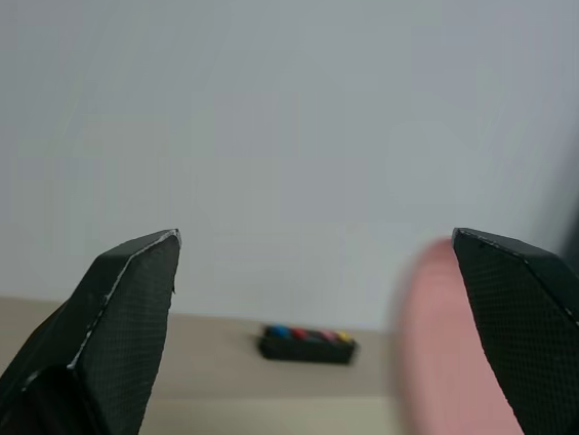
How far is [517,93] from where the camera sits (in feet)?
2.686

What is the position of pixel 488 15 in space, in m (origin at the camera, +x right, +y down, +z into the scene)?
(0.370, -0.376, 0.750)

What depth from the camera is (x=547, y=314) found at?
6.8cm

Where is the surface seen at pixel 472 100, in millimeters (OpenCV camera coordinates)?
(356, -229, 791)

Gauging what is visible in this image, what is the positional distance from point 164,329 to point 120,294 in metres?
0.026

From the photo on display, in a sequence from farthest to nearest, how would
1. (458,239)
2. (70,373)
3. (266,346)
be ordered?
(266,346), (458,239), (70,373)

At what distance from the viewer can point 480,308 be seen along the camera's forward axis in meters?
0.092

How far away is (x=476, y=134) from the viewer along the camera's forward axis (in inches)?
32.14

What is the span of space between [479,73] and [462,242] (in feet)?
2.632

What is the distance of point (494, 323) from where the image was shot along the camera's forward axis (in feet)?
0.281

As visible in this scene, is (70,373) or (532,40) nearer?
(70,373)

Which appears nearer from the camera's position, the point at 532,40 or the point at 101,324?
the point at 101,324

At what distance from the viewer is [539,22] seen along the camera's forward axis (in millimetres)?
786

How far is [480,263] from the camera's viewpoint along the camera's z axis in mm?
91

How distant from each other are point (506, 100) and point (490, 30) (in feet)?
0.465

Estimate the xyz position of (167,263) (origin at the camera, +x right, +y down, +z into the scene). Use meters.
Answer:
(-0.028, 0.010, 0.093)

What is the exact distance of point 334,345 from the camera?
698mm

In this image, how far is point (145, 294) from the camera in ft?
0.254

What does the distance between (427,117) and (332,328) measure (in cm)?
45.9

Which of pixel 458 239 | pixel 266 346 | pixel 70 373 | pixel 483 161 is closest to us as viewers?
pixel 70 373

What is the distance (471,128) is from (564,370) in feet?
2.736
